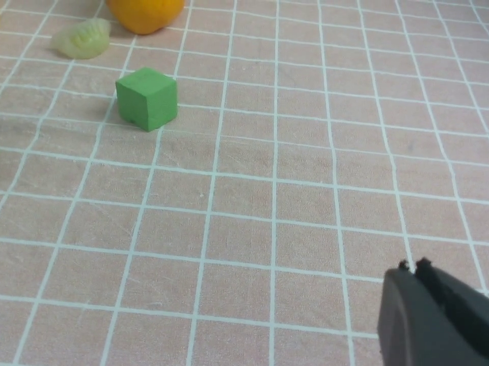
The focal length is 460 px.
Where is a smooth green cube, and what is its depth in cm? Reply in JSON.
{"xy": [146, 89], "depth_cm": 35.5}
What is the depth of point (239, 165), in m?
0.363
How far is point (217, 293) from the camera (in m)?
0.289
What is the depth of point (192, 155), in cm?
36.6
